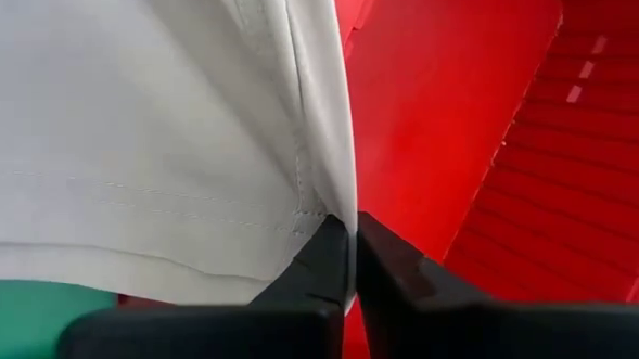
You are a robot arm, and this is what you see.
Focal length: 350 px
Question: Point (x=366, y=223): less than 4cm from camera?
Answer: no

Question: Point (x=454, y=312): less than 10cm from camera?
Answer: yes

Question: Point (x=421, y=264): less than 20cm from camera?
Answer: yes

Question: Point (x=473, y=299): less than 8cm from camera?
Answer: yes

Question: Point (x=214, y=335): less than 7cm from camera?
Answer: yes

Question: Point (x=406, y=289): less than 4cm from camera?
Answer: no

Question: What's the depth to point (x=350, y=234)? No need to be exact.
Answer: 9cm

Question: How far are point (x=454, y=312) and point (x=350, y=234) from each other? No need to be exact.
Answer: 5cm

